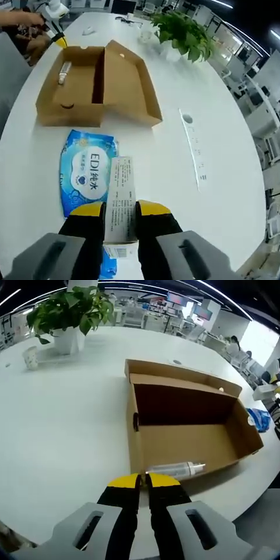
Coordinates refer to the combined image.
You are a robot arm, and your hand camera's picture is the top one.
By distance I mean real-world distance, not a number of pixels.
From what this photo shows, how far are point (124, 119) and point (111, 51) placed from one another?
0.268 metres

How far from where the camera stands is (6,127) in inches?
9.51

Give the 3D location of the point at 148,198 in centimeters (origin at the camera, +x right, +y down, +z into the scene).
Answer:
(2.3, 13.7, 29.9)

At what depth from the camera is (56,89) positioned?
1.143ft

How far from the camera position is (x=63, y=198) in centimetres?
21.1

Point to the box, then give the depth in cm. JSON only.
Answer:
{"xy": [77, 93], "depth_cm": 36.6}

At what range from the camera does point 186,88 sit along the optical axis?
0.576 meters

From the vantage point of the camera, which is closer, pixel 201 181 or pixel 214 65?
pixel 201 181

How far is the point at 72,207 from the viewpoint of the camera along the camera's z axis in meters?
0.209

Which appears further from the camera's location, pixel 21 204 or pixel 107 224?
pixel 21 204

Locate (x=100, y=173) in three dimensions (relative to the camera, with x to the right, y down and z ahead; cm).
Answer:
(-7.9, 6.8, 25.8)

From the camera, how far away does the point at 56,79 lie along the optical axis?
0.337 metres

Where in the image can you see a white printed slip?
(120, 190)

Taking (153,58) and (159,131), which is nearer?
(159,131)

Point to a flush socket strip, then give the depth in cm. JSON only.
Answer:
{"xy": [195, 151], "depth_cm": 41.3}

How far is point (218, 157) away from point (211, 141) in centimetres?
6.7

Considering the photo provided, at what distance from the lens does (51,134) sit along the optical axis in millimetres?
287

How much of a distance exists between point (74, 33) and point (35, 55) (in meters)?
0.768

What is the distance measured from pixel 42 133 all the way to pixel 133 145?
242 mm

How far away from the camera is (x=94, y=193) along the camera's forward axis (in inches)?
9.36

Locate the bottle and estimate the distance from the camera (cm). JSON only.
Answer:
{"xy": [64, 73], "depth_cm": 35.6}
